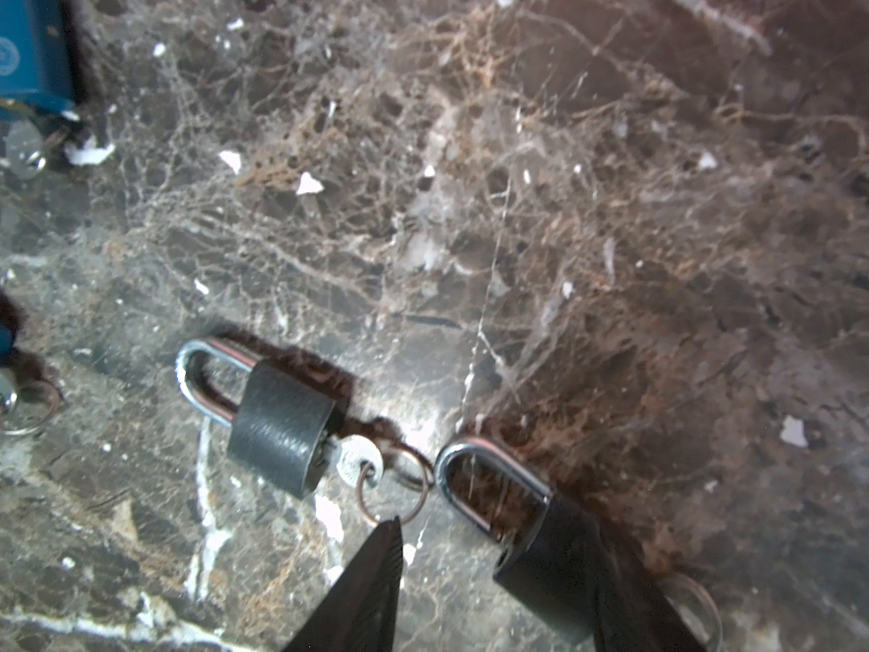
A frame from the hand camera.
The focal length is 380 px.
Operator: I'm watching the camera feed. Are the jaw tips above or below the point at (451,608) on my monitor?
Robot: above
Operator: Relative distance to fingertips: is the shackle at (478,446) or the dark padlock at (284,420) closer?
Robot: the shackle
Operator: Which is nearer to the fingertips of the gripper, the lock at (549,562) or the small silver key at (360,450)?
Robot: the lock
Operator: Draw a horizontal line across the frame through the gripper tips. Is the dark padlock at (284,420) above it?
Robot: yes
